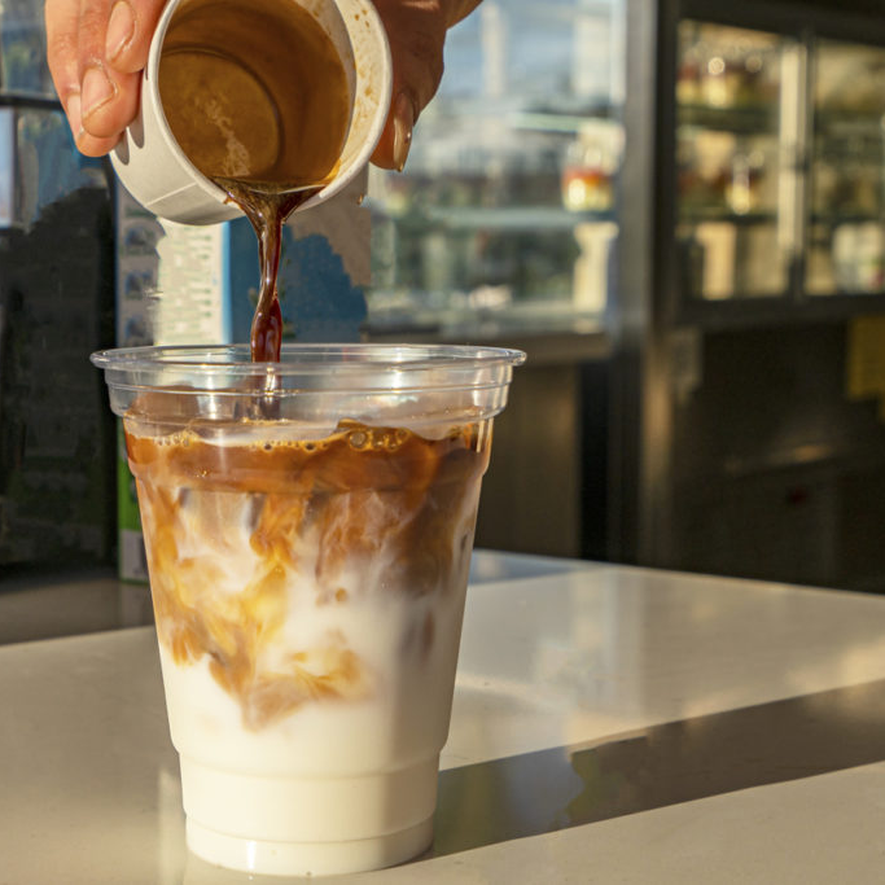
The actual length of the clear plastic cup at (309, 583) is close to 0.114 metres.
In camera coordinates, the clear plastic cup at (309, 583) has a depth of 0.467 metres.
Between the clear plastic cup at (309, 583) and the pouring coffee stream at (271, 252), the distance is 0.116 metres.
